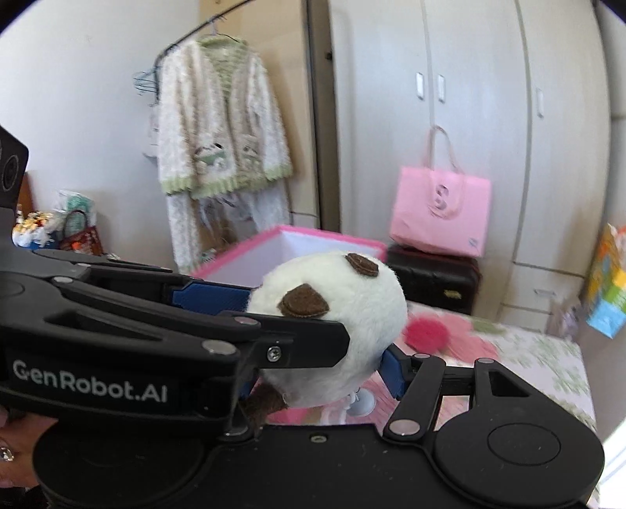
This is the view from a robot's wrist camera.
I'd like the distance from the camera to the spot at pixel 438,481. 1.6 inches
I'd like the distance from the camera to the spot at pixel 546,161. 27.4 inches
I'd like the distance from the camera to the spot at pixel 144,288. 5.0 inches
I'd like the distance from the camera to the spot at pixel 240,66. 35.5 inches
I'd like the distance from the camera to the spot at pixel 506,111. 27.3 inches
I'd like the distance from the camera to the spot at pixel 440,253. 35.7 inches
